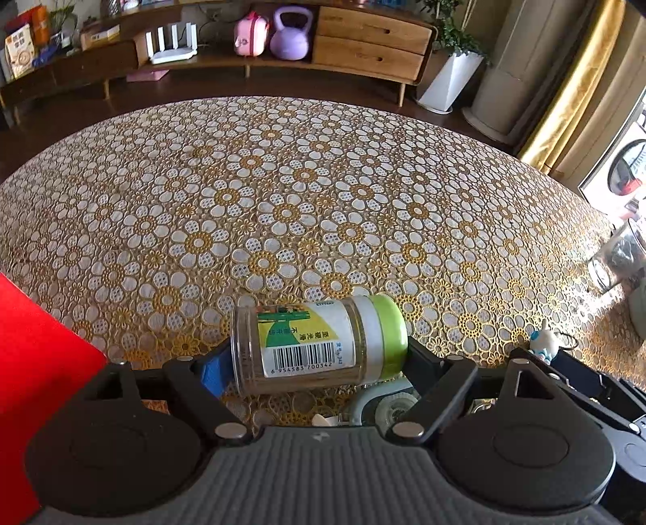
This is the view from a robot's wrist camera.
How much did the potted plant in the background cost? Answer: I can't tell the plant's price from the photo.
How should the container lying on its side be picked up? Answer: Grip it gently around the middle of its body, keeping it steady so it doesn't roll away.
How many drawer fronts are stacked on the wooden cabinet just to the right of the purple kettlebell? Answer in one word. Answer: Two
Does the jar at <319, 341> lie farther from the camera than the desk at <283, 194>? True or false? Answer: false
what depth is pixel <68, 316> at Answer: Pixel <68, 316> sits about 6.0 inches away.
Range to pixel <432, 28>? Answer: Around 37.1 inches.
From where this photo was taken, how far away is pixel <108, 103>? Answer: 44.4 inches.
